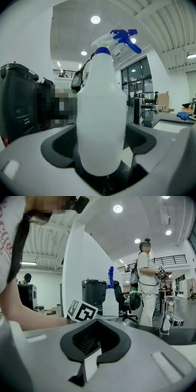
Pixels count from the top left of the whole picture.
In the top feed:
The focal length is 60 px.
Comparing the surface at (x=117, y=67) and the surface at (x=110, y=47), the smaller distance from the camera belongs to the surface at (x=110, y=47).
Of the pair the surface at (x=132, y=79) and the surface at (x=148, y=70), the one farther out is the surface at (x=132, y=79).
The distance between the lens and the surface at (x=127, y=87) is 5.49 metres.
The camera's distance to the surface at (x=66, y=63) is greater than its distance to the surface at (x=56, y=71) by 0.85 metres.
